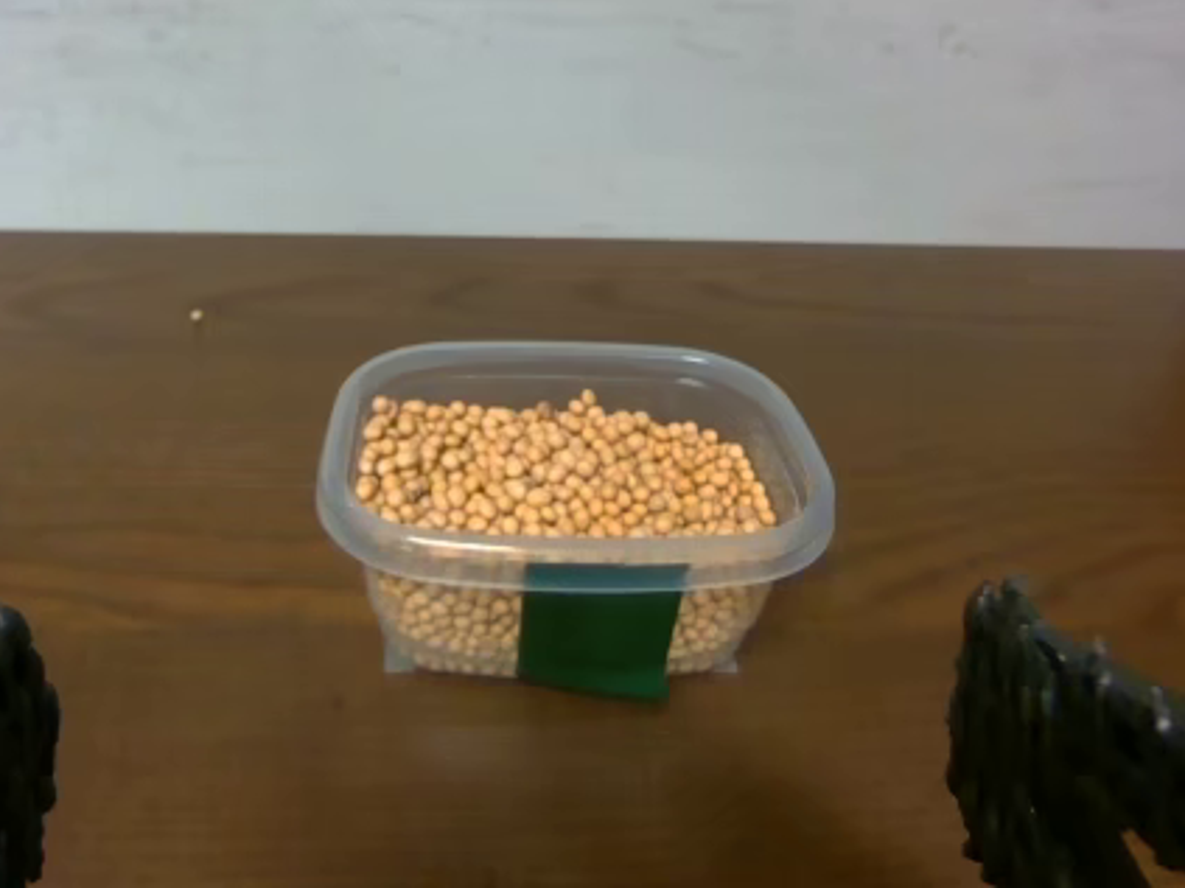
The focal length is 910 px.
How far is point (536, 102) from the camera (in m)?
0.572
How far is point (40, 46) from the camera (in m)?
0.548
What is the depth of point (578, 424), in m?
0.323
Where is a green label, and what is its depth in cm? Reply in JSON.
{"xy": [592, 634], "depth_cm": 27.2}
